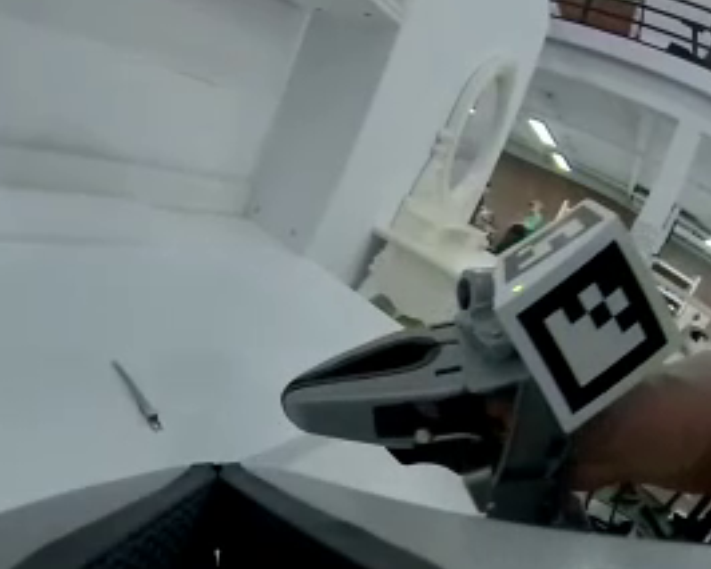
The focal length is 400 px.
Distance, the surface at column 439, row 180 to the surface at column 429, row 73? I need it in centimeters. 51.5 cm
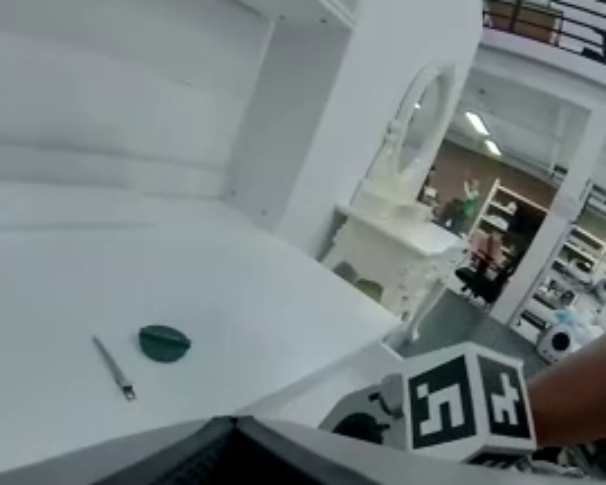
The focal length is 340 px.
Distance, the surface at column 97, row 252 to the surface at column 387, row 234? I need it in centimeters. 120.8 cm
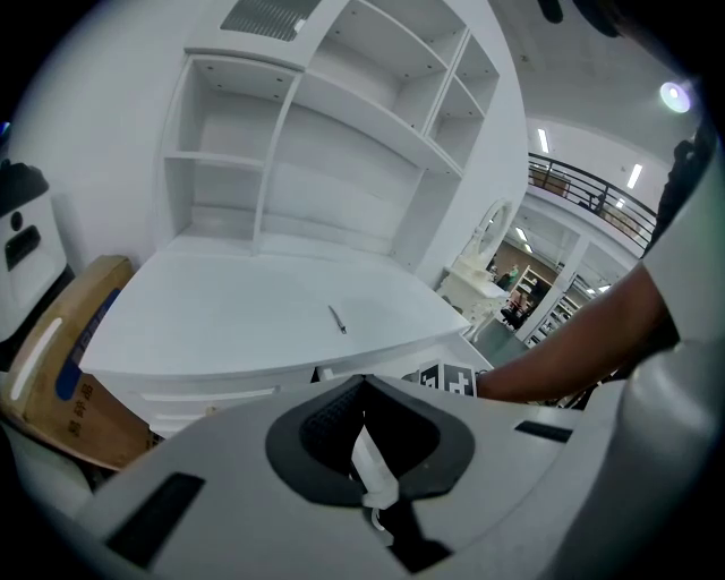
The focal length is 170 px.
Distance, the surface at column 239, row 266 to the surface at column 462, row 293? I need it in centimeters. 148.5 cm
